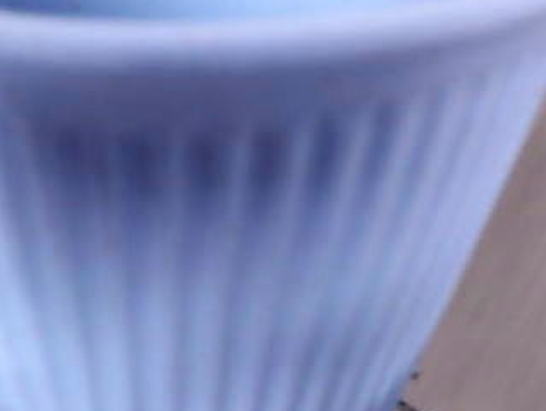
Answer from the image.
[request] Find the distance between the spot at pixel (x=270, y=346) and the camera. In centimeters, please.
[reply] 7.6 cm, roughly.
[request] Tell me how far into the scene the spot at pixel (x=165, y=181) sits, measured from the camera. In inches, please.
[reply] That's 2.5 in.
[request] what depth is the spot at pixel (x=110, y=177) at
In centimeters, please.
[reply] Its depth is about 6.2 cm.
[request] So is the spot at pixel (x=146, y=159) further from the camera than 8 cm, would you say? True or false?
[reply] false
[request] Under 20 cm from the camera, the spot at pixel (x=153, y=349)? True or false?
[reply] true
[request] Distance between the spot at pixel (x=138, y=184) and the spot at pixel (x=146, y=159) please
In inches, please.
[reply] They're about 0.1 in apart.
